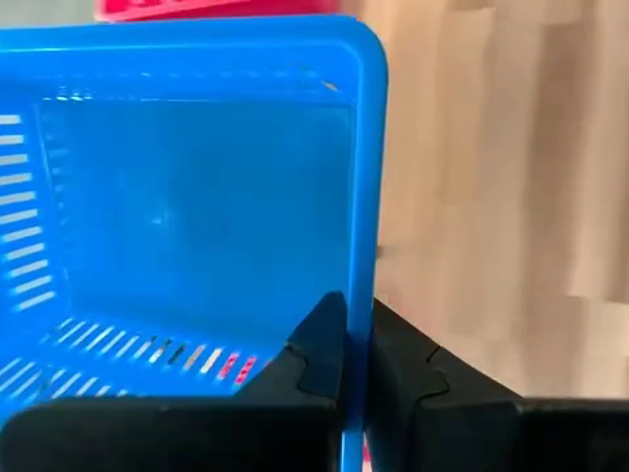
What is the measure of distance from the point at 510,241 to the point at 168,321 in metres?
0.285

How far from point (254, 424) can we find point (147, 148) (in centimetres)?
17.4

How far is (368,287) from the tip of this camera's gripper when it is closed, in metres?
0.030

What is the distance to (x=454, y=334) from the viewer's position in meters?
0.367

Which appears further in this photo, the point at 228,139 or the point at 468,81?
the point at 468,81

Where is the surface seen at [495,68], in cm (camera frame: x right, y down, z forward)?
(16.3, -15.0, 37.8)

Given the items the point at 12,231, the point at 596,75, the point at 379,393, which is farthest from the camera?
the point at 596,75

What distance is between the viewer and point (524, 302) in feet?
1.144

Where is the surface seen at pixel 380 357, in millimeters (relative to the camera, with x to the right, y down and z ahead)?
(12, 22, 75)

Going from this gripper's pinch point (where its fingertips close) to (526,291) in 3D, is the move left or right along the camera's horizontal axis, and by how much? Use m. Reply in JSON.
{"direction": "right", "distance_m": 0.165}

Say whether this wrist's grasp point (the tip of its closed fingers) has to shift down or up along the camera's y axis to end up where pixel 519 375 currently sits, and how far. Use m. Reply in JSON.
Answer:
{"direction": "down", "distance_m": 0.095}

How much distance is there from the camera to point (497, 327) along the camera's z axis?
355mm

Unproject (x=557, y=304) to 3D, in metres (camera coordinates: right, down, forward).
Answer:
(0.197, 0.056, 0.339)

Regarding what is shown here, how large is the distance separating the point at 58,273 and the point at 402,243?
27.8 centimetres

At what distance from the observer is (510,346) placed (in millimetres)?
349

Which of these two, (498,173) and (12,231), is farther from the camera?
(498,173)

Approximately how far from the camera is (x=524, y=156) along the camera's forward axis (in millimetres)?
361

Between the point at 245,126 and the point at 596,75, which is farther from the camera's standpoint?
the point at 596,75

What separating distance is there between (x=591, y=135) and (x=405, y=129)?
154 mm

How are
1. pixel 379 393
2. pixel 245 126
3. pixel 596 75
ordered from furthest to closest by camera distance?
pixel 596 75 → pixel 245 126 → pixel 379 393

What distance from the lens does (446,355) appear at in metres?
0.071

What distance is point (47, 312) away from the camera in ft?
0.674

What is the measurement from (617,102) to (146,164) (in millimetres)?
362

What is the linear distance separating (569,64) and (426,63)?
0.121 m

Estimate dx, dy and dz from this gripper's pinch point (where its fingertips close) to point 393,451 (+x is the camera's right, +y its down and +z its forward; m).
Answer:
(0.002, 0.016, -0.039)

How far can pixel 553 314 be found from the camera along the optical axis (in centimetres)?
34.0

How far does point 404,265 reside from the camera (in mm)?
390
